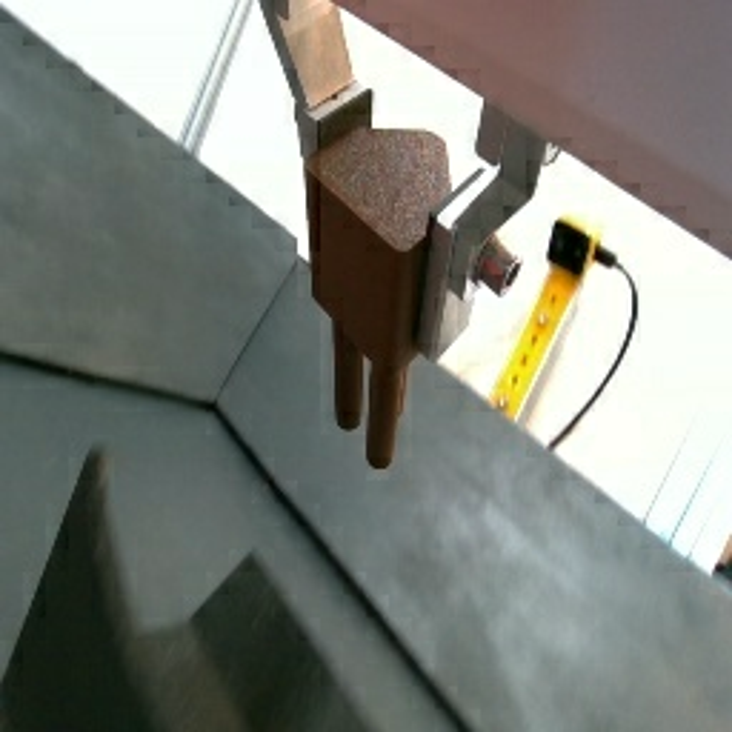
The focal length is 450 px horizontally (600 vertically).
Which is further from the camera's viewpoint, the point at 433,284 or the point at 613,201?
the point at 613,201

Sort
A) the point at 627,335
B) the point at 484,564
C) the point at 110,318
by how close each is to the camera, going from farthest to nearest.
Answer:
the point at 627,335 → the point at 110,318 → the point at 484,564

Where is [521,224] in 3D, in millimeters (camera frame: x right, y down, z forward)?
(214, -141, 582)

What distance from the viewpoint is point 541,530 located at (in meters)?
0.362

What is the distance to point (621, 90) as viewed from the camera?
62 millimetres

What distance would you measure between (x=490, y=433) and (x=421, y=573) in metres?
0.134

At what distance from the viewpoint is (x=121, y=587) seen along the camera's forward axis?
5.40 inches

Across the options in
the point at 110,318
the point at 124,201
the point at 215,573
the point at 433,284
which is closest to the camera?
the point at 433,284

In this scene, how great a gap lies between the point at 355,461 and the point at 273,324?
0.605 ft

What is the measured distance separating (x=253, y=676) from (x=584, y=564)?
0.264 metres

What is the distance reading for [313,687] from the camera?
199 mm

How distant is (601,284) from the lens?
1.706 ft

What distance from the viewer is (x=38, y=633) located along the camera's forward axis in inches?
5.90

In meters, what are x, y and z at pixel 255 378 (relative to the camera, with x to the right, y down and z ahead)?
(-0.107, 0.008, 0.473)

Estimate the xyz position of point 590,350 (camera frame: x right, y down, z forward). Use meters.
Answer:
(0.266, -0.016, 0.509)

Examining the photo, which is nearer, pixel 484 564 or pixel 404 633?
pixel 404 633

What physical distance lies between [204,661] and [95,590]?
0.290 feet

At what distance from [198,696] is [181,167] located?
1.303ft

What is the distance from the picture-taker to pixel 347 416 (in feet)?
0.603

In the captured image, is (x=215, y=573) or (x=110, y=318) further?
(x=110, y=318)

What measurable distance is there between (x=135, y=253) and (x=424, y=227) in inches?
14.46

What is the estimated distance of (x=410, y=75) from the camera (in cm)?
73.4

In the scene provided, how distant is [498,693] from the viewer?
293 mm
